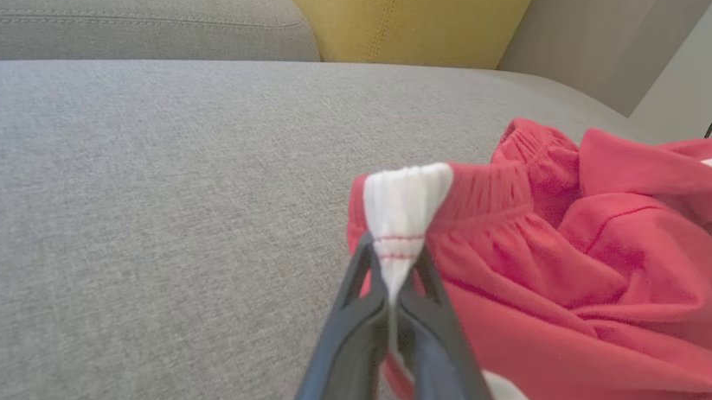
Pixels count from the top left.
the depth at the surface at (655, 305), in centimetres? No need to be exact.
13 centimetres
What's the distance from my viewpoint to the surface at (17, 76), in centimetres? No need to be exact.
23 centimetres
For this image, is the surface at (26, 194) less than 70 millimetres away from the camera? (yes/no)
No
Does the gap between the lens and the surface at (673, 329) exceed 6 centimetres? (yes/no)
Yes
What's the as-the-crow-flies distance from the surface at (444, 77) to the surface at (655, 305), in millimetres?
318 millimetres
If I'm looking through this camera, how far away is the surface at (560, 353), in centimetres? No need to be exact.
11 centimetres
